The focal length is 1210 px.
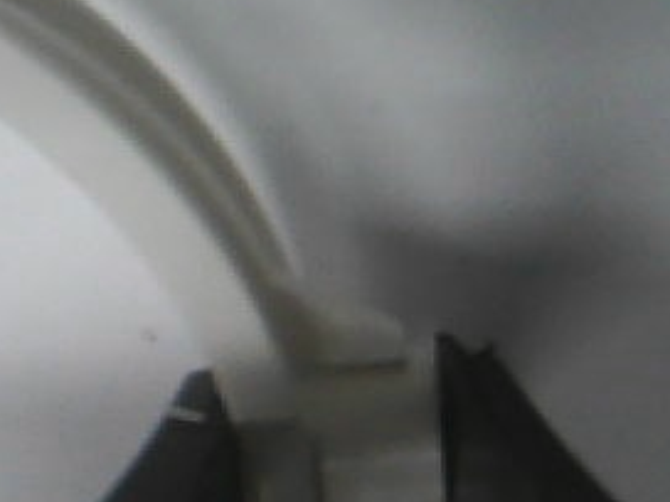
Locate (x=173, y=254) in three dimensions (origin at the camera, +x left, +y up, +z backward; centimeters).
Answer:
(1.4, 0.0, -10.3)

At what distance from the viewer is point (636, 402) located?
0.134 metres

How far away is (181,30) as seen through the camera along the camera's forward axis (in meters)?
0.127

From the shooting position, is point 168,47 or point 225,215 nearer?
point 225,215

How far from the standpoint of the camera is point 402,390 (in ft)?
0.353

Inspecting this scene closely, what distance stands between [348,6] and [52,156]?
1.48 inches

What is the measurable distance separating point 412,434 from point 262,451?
13mm

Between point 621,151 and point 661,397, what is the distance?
28 mm

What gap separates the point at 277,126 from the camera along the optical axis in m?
0.129

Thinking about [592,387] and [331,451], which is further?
[592,387]

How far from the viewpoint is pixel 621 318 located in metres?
0.131

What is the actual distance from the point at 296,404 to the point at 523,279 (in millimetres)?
35

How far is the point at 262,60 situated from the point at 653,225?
1.76 inches

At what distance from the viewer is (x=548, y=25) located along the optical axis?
0.402 feet

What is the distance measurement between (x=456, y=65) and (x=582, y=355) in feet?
0.113

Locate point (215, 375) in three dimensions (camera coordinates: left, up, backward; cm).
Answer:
(1.0, -1.1, -10.7)

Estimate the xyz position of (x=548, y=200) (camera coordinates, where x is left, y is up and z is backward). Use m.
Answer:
(-0.023, 0.005, -0.128)

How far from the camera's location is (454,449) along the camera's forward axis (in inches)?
4.08

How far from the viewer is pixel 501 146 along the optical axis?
12.7 cm

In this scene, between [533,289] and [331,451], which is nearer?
[331,451]

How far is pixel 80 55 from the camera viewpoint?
0.338 feet
